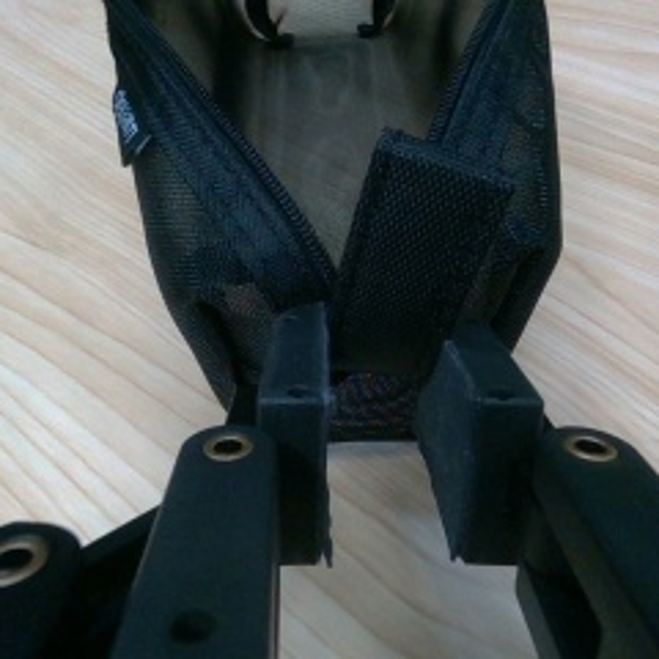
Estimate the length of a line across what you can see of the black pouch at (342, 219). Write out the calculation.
Actual size ≈ 6.6 cm
Opposite edges: (144, 219), (558, 219)
Apparent size = 558 - 144 = 414 px
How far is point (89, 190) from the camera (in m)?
0.21
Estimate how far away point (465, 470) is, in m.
0.08
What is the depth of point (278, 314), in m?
0.09
